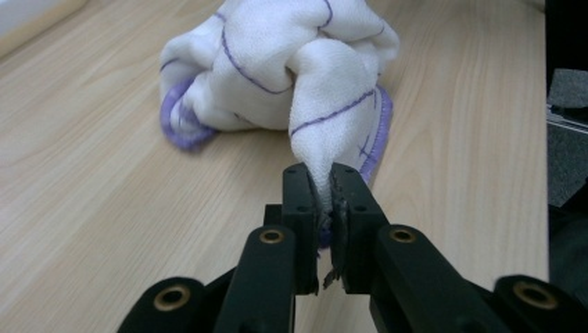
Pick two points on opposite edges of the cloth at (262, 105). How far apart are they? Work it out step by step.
Physical span ≈ 12.4 cm
Endpoints: (162, 105), (391, 105)
Span in pixels = 391 − 162 = 229 px
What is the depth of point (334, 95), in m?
0.103
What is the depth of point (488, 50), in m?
0.213
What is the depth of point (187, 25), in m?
0.222
